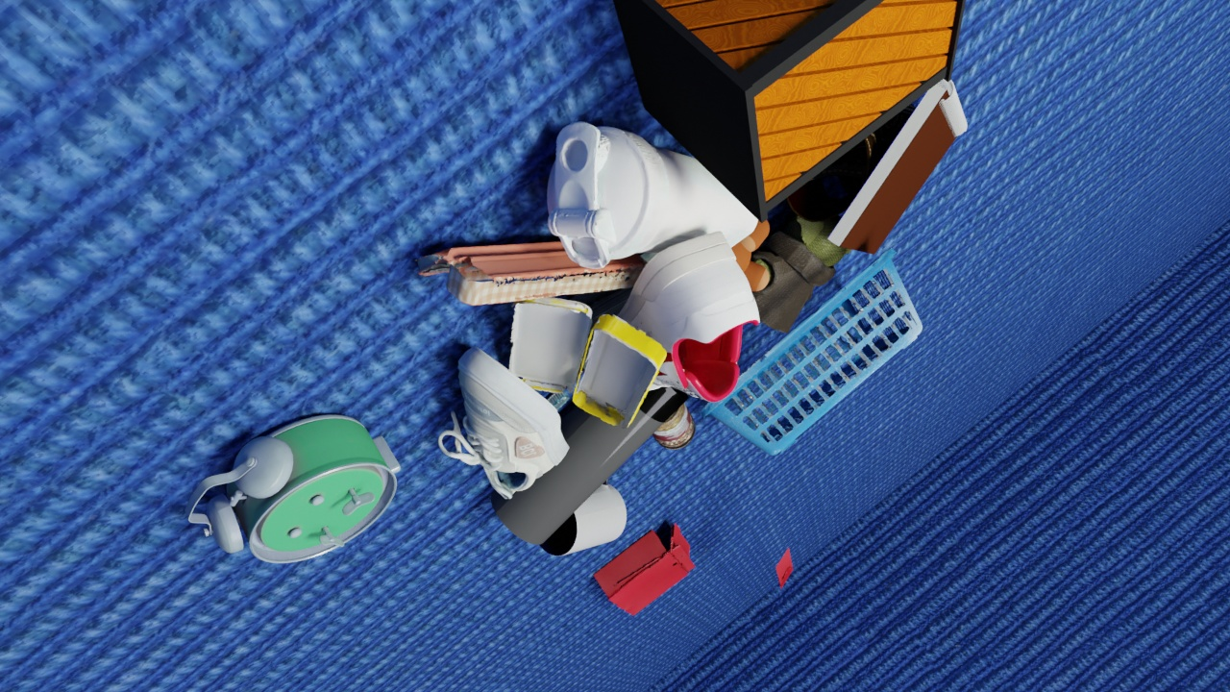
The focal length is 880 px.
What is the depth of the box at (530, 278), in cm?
68.1
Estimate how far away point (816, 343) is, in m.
1.00
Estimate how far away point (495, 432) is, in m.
0.78
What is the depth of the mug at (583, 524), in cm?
112.1
